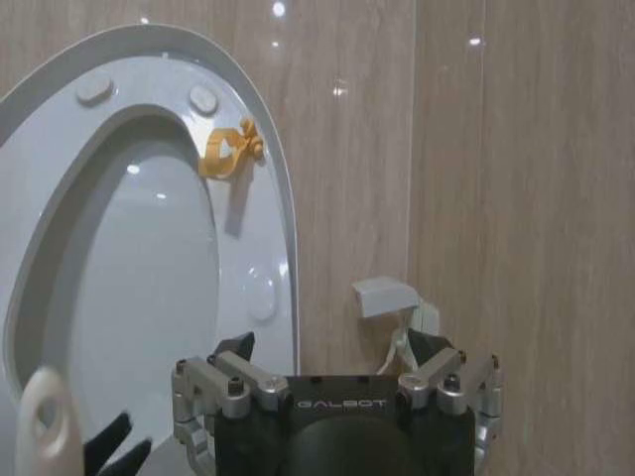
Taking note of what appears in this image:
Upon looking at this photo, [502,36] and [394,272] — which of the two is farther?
[394,272]

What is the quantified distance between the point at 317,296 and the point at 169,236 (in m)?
0.30

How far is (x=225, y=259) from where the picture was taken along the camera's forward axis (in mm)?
362

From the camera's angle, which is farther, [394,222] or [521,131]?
[394,222]

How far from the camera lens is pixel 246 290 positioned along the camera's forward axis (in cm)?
35.5

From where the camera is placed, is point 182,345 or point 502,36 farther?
point 502,36

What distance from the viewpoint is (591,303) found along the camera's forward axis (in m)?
0.33

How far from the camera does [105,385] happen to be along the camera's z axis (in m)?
0.38

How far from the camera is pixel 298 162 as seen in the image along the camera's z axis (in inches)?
25.45

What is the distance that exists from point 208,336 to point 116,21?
532 millimetres

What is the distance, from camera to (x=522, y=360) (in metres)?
0.42

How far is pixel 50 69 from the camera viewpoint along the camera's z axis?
0.40 metres

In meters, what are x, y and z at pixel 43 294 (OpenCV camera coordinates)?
(-0.308, 0.039, 0.354)

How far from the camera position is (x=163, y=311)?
401mm

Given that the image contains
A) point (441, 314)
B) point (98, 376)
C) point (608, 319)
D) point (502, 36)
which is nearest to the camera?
point (608, 319)

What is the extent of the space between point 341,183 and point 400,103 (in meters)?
0.19

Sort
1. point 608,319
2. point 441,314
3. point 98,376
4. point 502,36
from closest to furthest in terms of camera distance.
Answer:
1. point 608,319
2. point 98,376
3. point 502,36
4. point 441,314

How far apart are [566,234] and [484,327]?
0.572 ft

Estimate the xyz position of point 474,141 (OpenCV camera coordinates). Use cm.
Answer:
(27.0, -13.7, 54.9)

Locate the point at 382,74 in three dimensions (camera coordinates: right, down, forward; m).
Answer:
(0.137, -0.279, 0.689)

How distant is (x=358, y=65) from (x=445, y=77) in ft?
0.60

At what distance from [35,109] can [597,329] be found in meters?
0.66

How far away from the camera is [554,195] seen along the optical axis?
0.38 m
